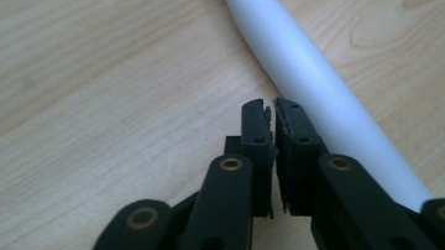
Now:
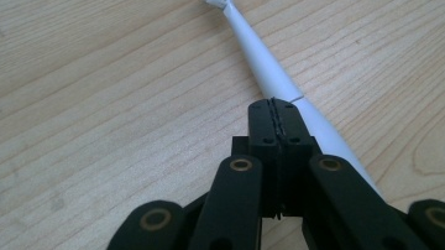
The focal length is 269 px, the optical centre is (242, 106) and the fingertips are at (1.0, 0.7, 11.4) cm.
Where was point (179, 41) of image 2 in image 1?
out of view
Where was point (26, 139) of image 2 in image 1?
out of view
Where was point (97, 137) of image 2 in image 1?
[64, 28]
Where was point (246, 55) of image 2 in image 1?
out of view
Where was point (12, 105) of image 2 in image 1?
out of view
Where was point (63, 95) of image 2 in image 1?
out of view
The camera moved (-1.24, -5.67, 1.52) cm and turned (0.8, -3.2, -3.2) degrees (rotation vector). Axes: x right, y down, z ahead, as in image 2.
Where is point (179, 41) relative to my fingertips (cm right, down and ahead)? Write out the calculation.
In image 1: out of view, so can't triangulate
Estimated depth: about 14.0 cm
Right of the camera = (x - centre x) * depth / focal length = (179 - 242) * 14.0 / 269 = -3.3 cm
Down from the camera = (y - centre y) * depth / focal length = (41 - 106) * 14.0 / 269 = -3.4 cm
Offset = (right, down, depth) - fingertips = (-3.3, -3.4, 14.0) - (1.0, 0.7, 11.4) = (-4.3, -4.1, 2.6) cm
Would the fingertips close on that exact spot? no
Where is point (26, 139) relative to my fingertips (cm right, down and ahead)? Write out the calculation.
In image 1: out of view, so can't triangulate
Estimated depth: about 12.3 cm
Right of the camera = (x - centre x) * depth / focal length = (26 - 242) * 12.3 / 269 = -9.9 cm
Down from the camera = (y - centre y) * depth / focal length = (139 - 106) * 12.3 / 269 = 1.5 cm
Offset = (right, down, depth) - fingertips = (-9.9, 1.5, 12.3) - (1.0, 0.7, 11.4) = (-10.9, 0.8, 0.9) cm
Would the fingertips close on that exact spot? no
